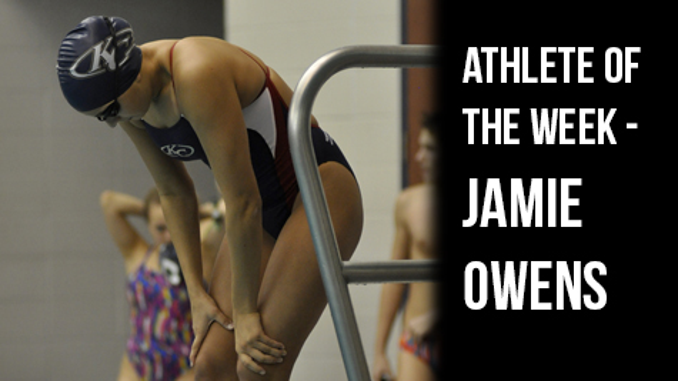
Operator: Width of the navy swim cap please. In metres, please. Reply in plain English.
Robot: 0.2 meters, roughly.
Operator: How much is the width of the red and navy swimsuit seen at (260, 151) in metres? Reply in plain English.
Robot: Somewhere near 0.3 meters.
